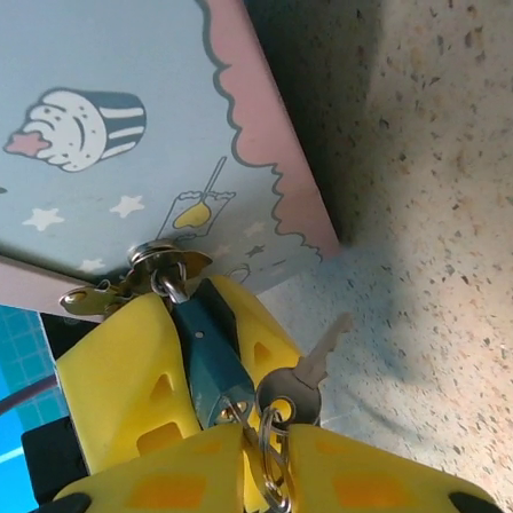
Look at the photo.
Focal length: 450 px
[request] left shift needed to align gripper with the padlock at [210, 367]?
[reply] yes
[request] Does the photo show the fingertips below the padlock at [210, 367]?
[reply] yes
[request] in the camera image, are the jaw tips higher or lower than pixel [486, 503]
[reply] higher
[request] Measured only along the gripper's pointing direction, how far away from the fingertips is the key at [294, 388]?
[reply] 0.5 inches
